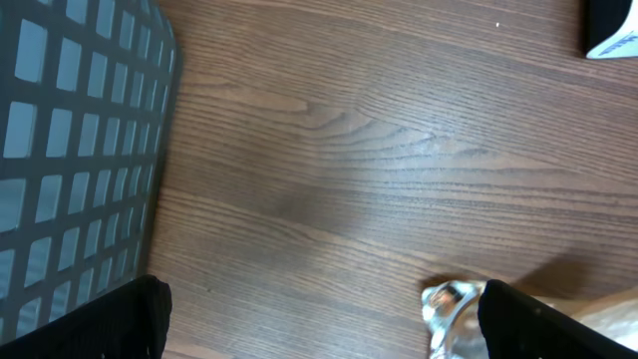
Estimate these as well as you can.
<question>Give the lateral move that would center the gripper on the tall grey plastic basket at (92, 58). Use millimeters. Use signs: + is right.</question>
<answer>-136</answer>
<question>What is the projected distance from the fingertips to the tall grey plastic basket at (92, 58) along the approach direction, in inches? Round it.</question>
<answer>5</answer>
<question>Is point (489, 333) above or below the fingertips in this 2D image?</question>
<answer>below</answer>
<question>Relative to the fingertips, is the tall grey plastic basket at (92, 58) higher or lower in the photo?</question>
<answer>higher</answer>
